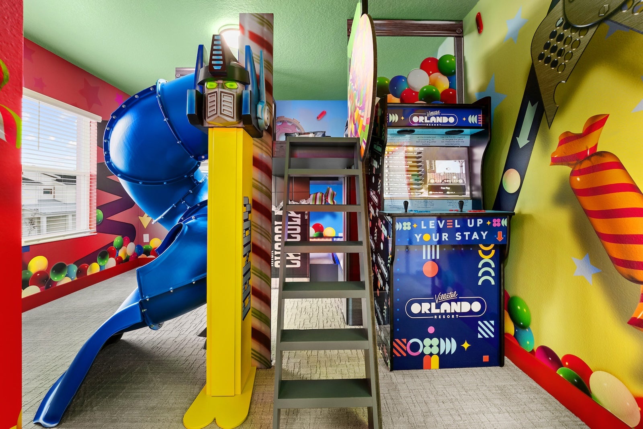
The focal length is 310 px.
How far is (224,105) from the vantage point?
1.67 meters

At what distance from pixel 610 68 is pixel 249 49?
1.87m

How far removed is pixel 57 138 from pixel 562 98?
4.96 m

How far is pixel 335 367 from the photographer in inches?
84.7

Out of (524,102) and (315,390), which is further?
(524,102)

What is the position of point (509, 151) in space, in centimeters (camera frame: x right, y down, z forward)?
(136, -46, 224)

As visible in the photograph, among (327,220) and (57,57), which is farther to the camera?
(327,220)

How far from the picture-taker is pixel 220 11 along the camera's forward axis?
2.85 m

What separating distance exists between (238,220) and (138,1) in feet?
7.78

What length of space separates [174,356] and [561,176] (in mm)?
2856

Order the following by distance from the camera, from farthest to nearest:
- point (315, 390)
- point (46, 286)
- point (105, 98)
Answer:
1. point (105, 98)
2. point (46, 286)
3. point (315, 390)

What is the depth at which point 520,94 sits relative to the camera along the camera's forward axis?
2.14 m

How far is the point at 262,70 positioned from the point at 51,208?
132 inches

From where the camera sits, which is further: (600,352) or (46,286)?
(46,286)

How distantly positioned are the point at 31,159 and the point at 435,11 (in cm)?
439

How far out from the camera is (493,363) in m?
2.16

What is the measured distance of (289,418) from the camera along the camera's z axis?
5.38 feet

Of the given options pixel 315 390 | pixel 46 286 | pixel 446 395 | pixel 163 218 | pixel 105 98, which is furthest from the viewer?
pixel 105 98

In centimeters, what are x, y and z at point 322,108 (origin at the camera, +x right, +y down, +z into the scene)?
(2, -186, 542)

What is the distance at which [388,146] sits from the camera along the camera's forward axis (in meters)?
2.46

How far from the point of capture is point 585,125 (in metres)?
1.65

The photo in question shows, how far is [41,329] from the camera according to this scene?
276 centimetres

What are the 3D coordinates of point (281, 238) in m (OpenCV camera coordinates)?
(-0.21, 0.13, 1.63)
